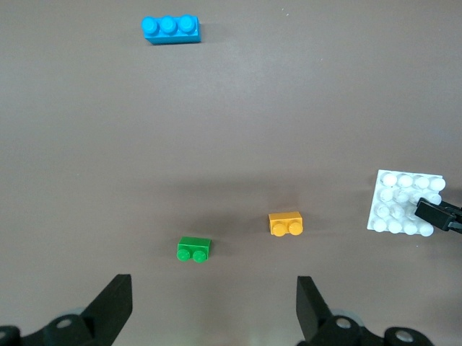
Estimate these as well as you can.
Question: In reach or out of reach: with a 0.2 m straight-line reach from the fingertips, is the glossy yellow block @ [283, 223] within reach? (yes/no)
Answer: No.

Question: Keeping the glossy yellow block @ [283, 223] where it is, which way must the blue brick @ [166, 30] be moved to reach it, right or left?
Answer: right

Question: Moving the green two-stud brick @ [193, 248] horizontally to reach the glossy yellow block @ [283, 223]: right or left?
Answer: right

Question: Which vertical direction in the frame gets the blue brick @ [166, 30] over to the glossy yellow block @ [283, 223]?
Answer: down

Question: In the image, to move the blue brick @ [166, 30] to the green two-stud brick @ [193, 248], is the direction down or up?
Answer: down

